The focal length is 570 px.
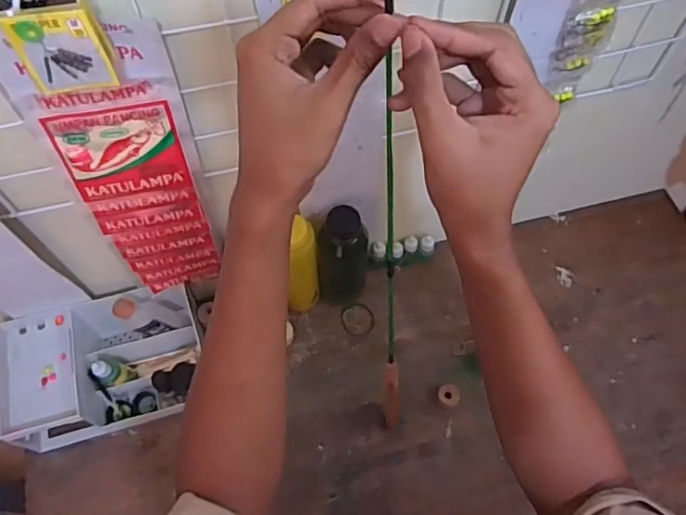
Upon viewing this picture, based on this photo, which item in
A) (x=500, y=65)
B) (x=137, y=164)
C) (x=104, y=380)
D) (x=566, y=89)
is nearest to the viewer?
(x=500, y=65)

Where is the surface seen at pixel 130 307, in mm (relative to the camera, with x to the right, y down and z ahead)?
(-256, 61, 689)

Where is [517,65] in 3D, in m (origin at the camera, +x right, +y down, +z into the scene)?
(0.089, -0.098, 0.291)

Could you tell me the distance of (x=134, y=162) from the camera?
0.497m

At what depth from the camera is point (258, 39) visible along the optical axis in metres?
0.301

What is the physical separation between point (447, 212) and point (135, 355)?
1.890 ft

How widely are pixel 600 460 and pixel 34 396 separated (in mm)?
612

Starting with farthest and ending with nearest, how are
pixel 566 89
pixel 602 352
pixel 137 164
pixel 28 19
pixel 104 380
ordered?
pixel 602 352 → pixel 104 380 → pixel 566 89 → pixel 137 164 → pixel 28 19

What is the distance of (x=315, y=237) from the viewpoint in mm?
697

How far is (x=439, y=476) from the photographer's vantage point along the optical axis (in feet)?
2.335

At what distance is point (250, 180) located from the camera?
322 mm

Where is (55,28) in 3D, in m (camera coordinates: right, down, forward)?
(-0.176, -0.140, 0.350)

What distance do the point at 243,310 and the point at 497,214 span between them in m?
0.160

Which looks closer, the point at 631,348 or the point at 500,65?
the point at 500,65

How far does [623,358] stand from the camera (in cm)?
78.5

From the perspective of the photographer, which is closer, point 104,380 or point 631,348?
point 104,380

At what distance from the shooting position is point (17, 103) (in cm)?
43.3

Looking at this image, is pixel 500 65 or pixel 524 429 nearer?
pixel 500 65

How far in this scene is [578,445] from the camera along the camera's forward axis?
0.376 meters

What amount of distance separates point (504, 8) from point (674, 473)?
60.7 centimetres

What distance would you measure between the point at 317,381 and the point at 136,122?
1.403 ft

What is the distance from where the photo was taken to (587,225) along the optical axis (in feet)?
2.919

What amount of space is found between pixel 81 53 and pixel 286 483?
553mm
